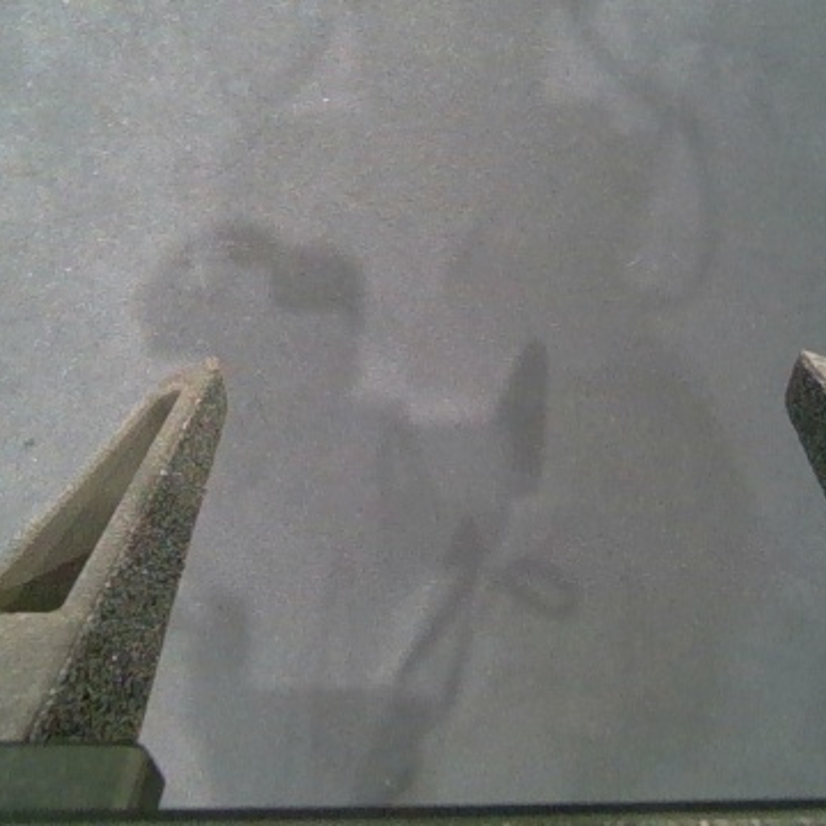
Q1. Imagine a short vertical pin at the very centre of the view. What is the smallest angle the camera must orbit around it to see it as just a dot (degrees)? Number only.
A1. 16

